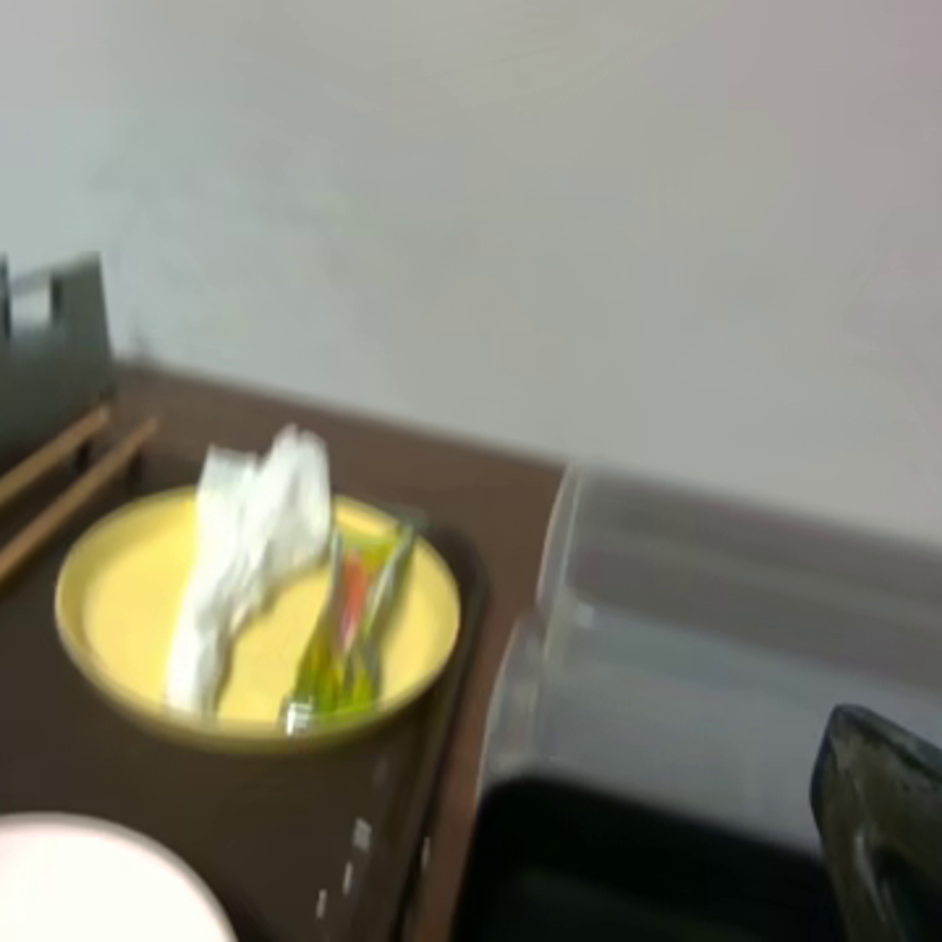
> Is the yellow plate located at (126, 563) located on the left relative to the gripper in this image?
Yep.
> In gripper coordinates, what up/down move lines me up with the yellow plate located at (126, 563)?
Down by 148 millimeters.
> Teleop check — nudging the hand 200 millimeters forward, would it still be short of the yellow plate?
Yep.
